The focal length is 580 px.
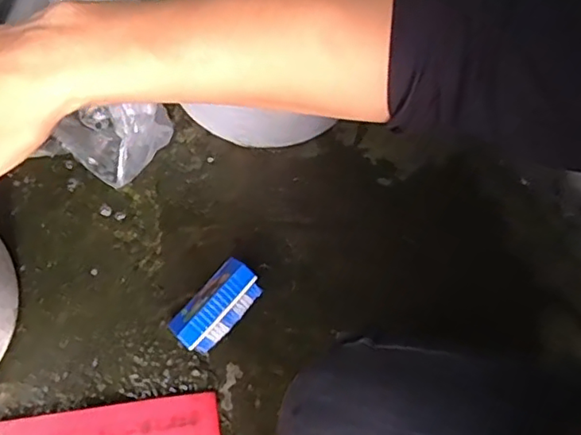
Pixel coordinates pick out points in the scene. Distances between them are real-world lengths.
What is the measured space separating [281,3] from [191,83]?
0.055 m

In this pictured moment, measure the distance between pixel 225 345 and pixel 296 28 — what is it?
1.572 feet

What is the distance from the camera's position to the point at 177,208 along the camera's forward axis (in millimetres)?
702

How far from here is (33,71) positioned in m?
0.249

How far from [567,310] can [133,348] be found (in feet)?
1.747

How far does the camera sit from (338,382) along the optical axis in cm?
34.3

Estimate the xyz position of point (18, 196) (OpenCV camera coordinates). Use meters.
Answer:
(-0.333, -0.026, 0.686)

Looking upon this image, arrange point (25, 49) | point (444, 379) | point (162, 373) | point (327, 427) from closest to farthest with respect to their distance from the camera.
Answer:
point (25, 49)
point (327, 427)
point (444, 379)
point (162, 373)

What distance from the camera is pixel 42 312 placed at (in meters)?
0.661

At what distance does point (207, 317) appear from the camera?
63.0cm

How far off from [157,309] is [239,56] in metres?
0.474

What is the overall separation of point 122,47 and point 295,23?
0.257ft

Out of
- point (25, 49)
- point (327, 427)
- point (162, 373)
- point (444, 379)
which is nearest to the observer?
point (25, 49)

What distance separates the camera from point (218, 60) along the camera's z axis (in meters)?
0.260

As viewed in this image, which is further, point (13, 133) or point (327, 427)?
point (327, 427)

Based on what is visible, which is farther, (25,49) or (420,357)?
(420,357)

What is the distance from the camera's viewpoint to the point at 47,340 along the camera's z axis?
653mm

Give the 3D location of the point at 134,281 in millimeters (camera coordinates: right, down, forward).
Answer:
(-187, 77, 682)

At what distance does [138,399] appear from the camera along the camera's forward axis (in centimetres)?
64.1

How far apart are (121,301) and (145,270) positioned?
46 mm

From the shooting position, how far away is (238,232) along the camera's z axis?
2.307 ft

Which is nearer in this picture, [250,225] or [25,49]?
[25,49]

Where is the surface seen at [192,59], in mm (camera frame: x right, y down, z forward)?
(-44, -71, 257)
